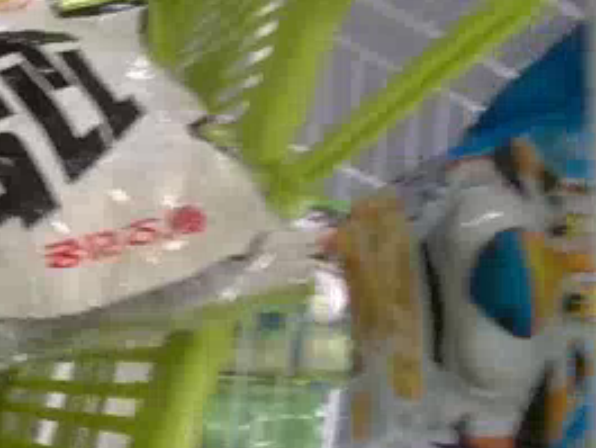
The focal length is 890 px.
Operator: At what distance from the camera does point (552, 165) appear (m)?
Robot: It's roughly 0.448 metres from the lens.
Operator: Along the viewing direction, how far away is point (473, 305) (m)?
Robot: About 0.450 metres.
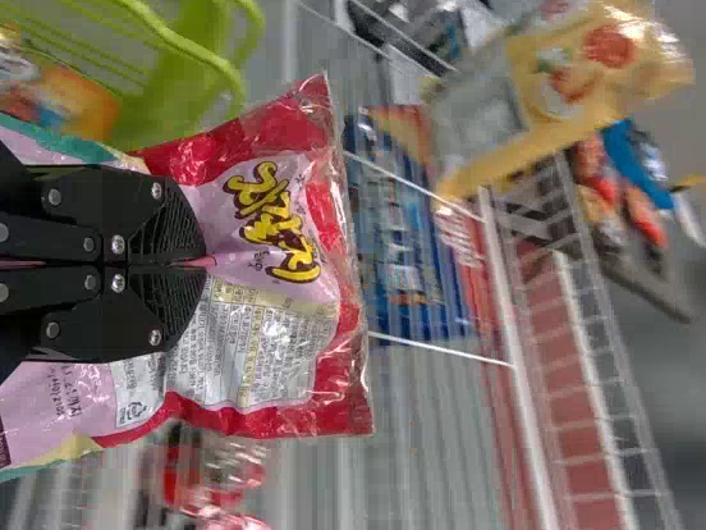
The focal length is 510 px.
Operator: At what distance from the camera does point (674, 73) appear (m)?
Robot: It's roughly 0.366 metres from the lens.
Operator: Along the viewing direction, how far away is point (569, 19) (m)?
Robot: About 0.418 metres.
